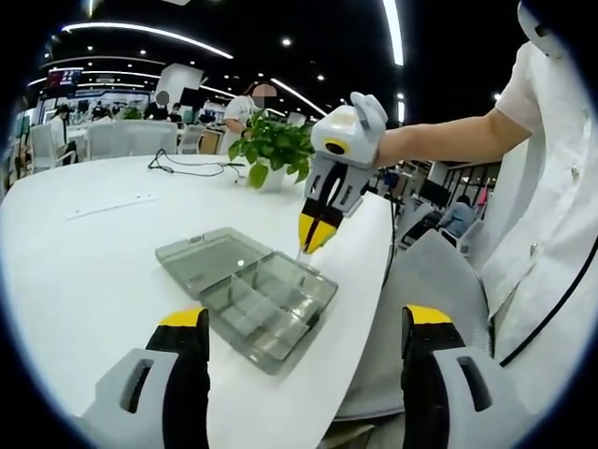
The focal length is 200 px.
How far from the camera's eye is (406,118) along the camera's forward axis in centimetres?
388.7

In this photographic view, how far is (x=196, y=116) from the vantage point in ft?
9.784

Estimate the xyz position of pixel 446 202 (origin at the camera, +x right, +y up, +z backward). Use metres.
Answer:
(2.396, 0.363, -2.657)

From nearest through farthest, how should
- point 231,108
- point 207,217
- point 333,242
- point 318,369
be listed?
point 318,369 → point 207,217 → point 333,242 → point 231,108

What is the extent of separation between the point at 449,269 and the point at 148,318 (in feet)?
1.540

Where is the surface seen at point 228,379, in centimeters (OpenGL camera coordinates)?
(-7.6, -15.9, -14.4)

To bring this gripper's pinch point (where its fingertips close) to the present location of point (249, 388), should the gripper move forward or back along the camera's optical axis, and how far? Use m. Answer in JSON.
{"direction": "forward", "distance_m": 0.027}

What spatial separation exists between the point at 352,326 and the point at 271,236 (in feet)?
0.892

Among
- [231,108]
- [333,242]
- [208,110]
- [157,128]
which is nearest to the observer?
[333,242]

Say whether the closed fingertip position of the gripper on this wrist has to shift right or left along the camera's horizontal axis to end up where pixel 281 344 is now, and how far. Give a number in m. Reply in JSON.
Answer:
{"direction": "left", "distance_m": 0.029}

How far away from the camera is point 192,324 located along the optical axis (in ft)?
0.239

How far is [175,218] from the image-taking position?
1.241ft

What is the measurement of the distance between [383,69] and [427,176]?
3063mm

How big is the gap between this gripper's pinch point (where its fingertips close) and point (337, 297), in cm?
22.8

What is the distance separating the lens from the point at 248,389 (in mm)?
141

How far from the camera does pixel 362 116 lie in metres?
0.180

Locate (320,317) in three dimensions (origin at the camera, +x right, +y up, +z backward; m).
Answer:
(0.027, -0.140, -0.271)

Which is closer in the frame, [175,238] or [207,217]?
[175,238]

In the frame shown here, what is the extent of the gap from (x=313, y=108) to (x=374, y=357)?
596.2 cm

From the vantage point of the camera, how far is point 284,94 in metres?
4.586

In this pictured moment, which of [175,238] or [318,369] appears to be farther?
[175,238]

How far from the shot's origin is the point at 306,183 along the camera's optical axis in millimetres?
258

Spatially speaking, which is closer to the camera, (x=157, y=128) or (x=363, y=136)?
(x=363, y=136)

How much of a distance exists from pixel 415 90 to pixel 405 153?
4.094 meters

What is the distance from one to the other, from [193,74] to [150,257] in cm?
595.4

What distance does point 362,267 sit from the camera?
0.448 metres

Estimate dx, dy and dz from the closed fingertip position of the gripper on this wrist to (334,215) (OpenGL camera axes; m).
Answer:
(0.034, 0.069, -0.123)
